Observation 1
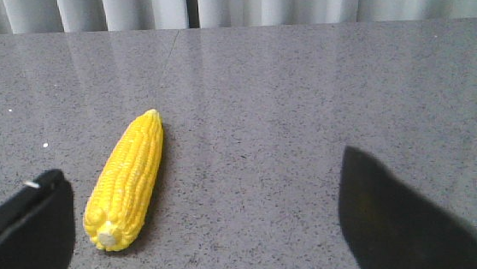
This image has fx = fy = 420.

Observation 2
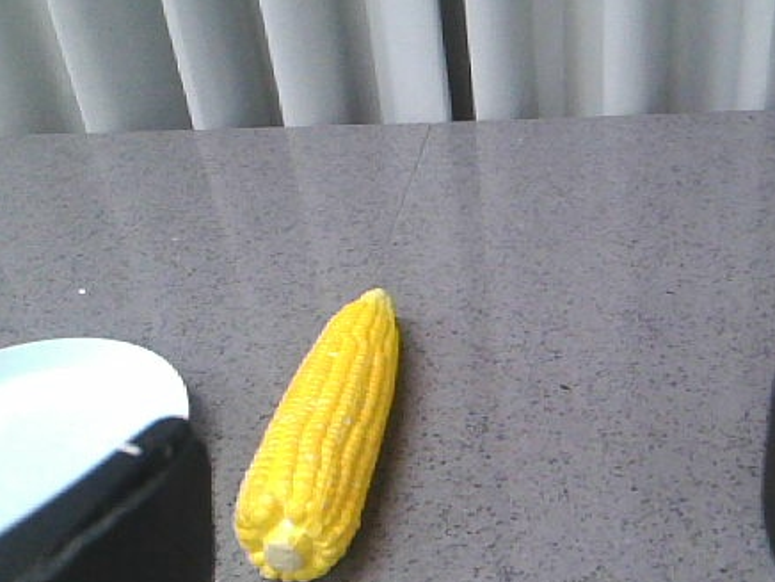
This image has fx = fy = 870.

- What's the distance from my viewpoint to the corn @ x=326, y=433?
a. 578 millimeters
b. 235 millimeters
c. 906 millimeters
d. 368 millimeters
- d. 368 millimeters
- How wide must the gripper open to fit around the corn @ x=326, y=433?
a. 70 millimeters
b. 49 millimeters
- b. 49 millimeters
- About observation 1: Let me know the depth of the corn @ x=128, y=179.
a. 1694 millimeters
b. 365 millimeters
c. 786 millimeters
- b. 365 millimeters
